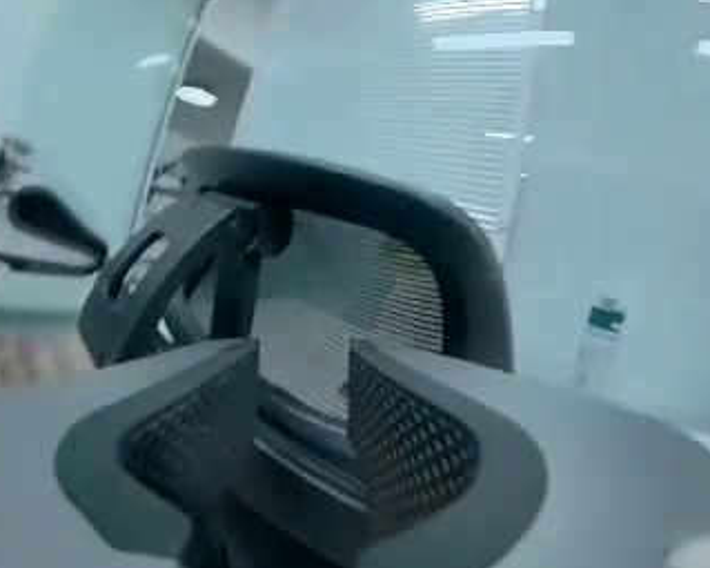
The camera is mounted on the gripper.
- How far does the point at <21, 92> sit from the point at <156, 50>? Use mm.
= 865
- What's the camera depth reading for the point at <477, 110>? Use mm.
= 817
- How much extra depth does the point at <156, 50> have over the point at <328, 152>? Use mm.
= 418
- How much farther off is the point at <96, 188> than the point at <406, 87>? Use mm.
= 680
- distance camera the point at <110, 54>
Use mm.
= 1313
